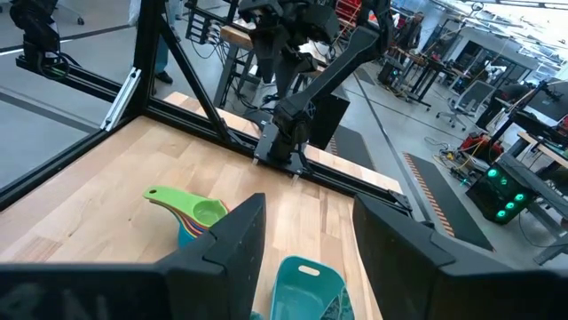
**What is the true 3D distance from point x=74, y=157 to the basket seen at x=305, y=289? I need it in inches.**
17.5

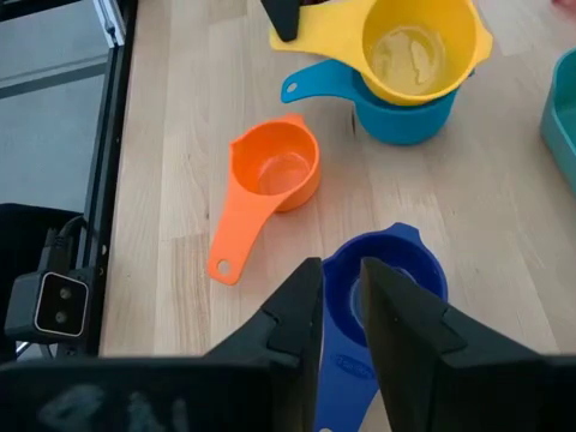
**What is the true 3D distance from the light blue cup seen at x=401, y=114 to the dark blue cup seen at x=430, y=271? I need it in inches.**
4.5

